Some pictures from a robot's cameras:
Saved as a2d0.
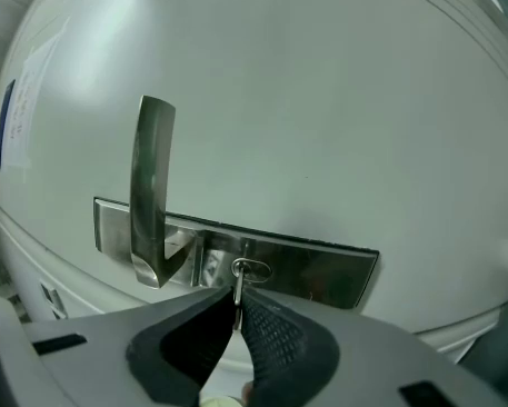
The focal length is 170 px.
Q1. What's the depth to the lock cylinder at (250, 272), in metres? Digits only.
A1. 0.148

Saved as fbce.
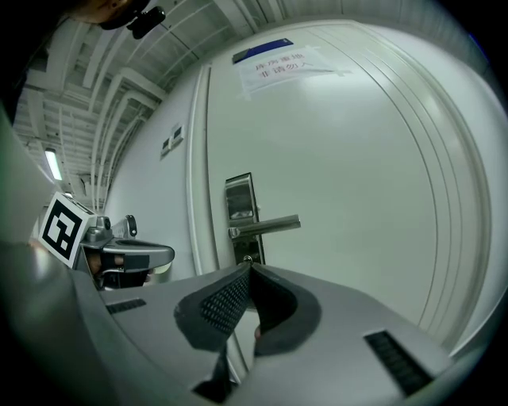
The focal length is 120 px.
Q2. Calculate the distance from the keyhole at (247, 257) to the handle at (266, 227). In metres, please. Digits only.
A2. 0.111

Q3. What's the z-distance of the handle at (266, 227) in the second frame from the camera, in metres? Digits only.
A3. 0.184

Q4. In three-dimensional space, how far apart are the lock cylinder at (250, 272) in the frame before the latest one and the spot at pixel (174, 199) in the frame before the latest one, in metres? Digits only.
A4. 0.100

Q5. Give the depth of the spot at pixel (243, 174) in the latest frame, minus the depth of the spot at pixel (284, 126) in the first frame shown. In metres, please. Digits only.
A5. 0.140

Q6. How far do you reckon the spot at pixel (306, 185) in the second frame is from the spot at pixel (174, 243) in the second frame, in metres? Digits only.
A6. 0.505

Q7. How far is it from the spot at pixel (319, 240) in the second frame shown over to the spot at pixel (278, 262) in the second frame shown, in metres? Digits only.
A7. 0.093

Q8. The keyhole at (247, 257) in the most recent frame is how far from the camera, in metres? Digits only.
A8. 0.250

